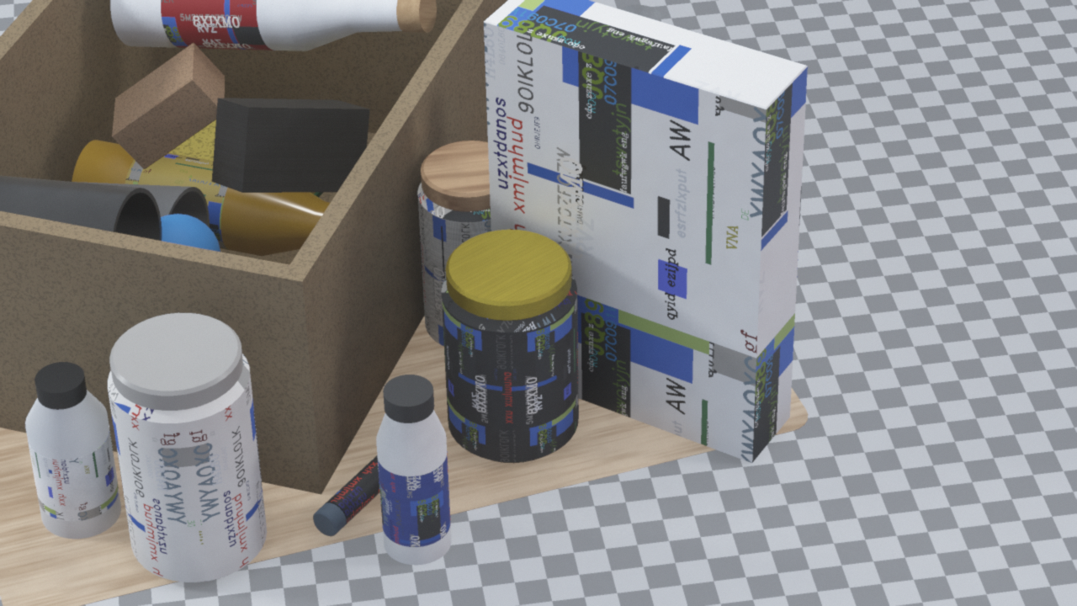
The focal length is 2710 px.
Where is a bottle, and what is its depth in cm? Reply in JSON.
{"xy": [413, 473], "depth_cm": 162.4}
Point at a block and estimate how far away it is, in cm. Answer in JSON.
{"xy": [287, 144], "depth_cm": 184.3}
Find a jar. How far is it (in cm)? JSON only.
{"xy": [511, 346], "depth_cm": 167.7}
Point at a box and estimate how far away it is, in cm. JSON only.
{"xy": [657, 207], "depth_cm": 166.0}
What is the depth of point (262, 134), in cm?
183.1
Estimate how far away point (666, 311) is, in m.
1.704
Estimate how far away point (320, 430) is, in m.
1.698
